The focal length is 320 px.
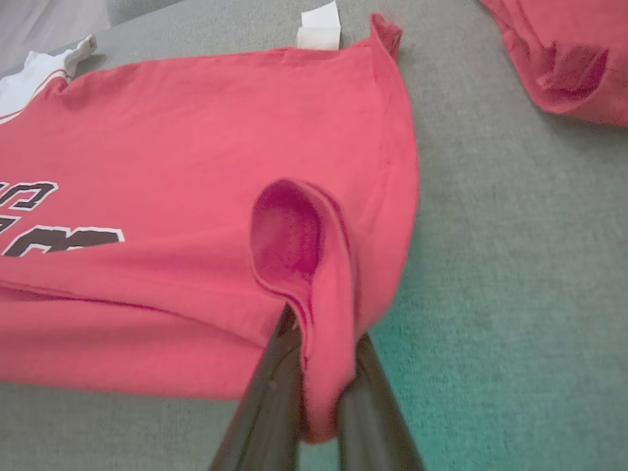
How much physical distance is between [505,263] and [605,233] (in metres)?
0.041

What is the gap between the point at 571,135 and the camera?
0.146 metres

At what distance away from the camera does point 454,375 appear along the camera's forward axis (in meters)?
0.117

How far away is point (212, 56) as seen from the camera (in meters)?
0.215

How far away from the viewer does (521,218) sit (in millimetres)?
135

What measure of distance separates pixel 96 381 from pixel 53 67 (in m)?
0.268

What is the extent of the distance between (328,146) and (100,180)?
5.40 inches

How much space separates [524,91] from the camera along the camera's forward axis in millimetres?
163

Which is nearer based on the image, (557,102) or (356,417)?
(356,417)

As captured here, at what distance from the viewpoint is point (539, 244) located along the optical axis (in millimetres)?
129

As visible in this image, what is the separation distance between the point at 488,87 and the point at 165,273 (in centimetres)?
18.4

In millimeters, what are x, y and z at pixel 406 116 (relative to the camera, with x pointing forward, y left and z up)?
(152, -42, 54)

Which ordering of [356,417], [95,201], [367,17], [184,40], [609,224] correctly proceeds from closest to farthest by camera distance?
[356,417], [609,224], [95,201], [367,17], [184,40]

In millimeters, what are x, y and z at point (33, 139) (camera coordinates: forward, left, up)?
(231, 202, 69)

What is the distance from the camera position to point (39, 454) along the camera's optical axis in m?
0.141

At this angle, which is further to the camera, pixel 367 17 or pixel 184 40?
pixel 184 40

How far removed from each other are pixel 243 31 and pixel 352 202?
182 mm

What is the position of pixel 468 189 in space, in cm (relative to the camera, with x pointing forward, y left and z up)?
(14.6, -6.9, 2.1)

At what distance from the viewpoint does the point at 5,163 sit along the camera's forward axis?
8.89 inches

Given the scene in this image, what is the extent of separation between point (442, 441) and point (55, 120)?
308mm

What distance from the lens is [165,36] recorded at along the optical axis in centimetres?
27.4

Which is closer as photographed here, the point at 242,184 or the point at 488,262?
the point at 488,262

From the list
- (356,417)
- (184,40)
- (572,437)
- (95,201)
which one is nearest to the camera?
(356,417)
